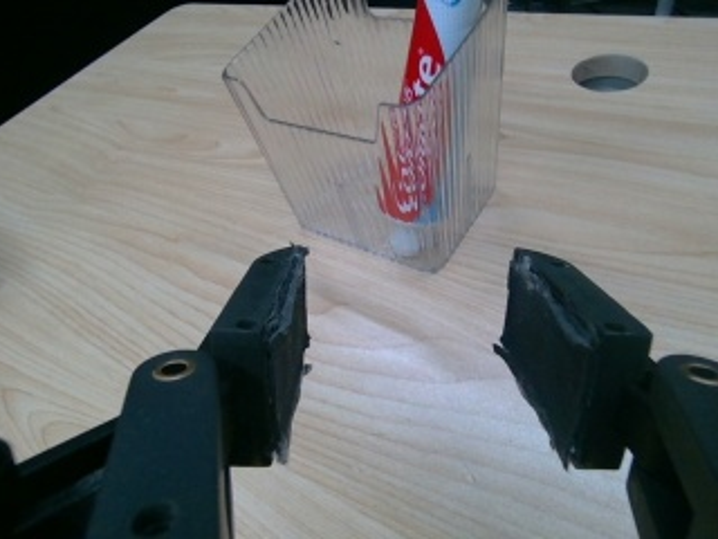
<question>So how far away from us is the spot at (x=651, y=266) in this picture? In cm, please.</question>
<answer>~23.4 cm.</answer>
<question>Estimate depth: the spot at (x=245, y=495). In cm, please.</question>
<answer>~20.9 cm.</answer>
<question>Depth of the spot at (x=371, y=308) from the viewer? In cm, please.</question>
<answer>~25.6 cm.</answer>
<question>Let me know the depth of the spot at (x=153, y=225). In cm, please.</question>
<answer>~34.5 cm.</answer>
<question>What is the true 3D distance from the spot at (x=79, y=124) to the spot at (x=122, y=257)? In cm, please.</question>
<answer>~22.4 cm.</answer>
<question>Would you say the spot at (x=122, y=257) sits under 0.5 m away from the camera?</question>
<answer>Yes.</answer>
